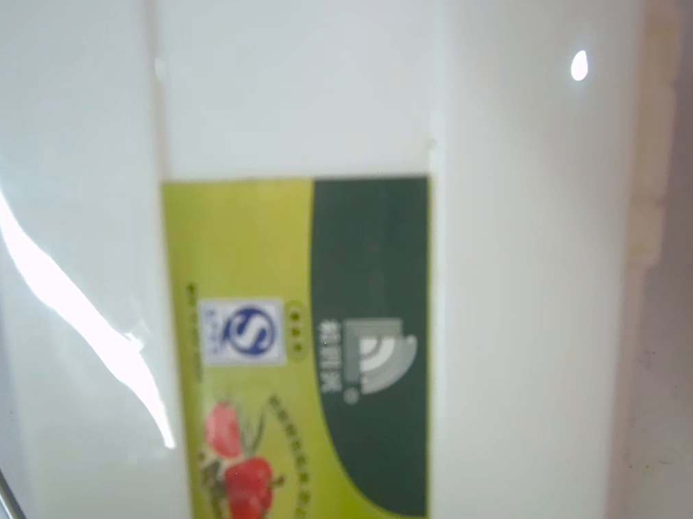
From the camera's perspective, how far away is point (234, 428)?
5.6 cm

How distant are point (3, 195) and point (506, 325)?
60 millimetres

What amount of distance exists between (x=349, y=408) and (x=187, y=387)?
2.0 centimetres

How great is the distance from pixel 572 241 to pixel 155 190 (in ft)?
0.157

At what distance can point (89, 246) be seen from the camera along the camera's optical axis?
2.17 inches

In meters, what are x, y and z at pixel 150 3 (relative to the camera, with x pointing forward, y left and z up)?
(0.053, 0.021, 0.025)

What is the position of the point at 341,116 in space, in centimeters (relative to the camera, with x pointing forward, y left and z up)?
(5.3, 0.0, 1.5)

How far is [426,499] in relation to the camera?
0.055m

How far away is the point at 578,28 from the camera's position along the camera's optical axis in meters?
0.051

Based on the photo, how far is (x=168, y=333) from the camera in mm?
55

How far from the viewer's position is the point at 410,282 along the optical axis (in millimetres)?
53

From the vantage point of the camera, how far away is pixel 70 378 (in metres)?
0.057

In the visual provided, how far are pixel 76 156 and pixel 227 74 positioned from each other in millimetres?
19

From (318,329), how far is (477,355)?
0.063 feet

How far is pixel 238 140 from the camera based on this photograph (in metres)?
0.053

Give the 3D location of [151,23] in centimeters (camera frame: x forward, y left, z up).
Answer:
(5.3, 2.1, 2.3)

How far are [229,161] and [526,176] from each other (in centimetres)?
3.3

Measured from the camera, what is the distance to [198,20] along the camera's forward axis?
0.053 meters
